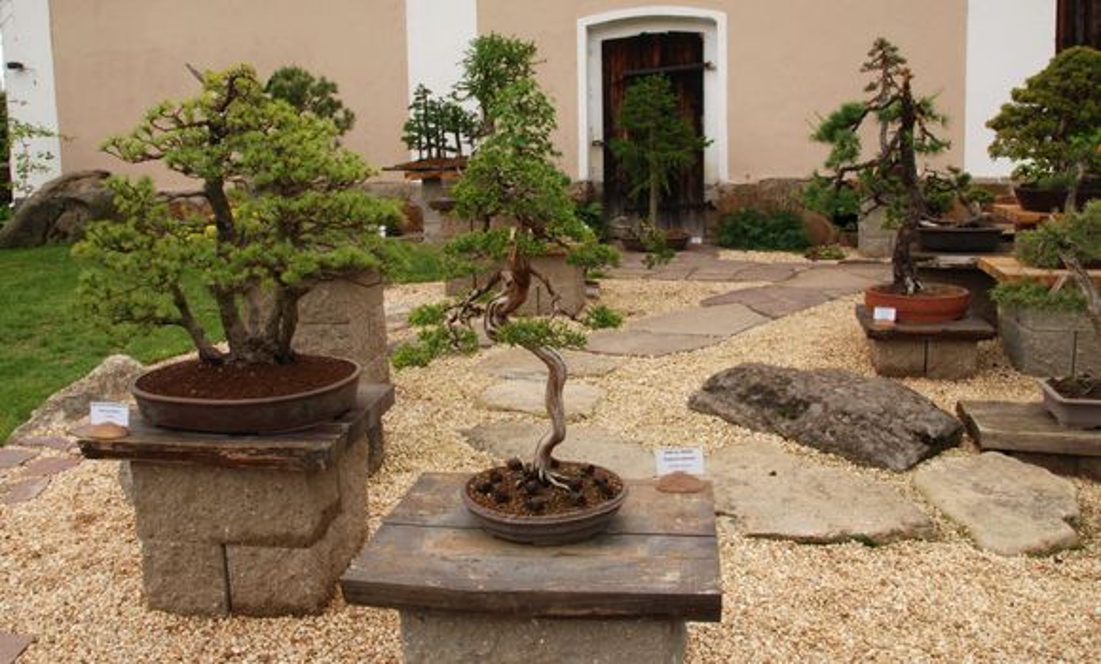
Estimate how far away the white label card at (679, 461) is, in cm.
265.6
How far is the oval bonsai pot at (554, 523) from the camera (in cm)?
230.1
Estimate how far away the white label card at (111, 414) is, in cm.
281.1
